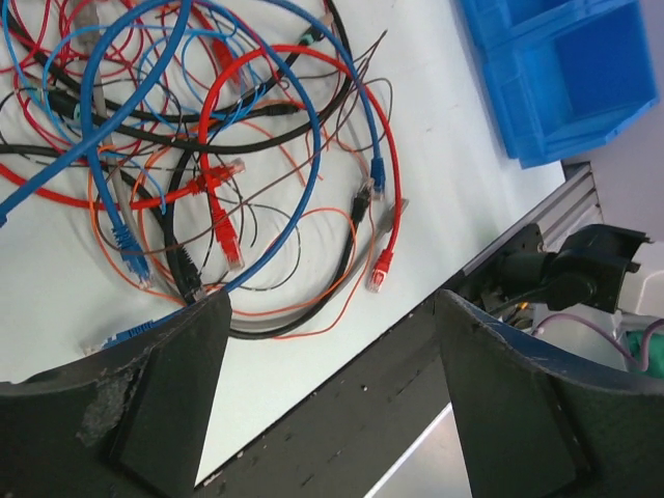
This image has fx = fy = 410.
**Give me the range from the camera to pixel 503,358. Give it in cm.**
8.8 cm

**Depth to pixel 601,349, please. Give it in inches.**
26.8 in

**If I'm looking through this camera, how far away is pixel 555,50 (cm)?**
62.3 cm

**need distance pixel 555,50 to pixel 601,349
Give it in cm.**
49.3 cm

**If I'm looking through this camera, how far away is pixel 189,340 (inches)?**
4.2 in

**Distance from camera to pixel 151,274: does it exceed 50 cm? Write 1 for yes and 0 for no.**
0

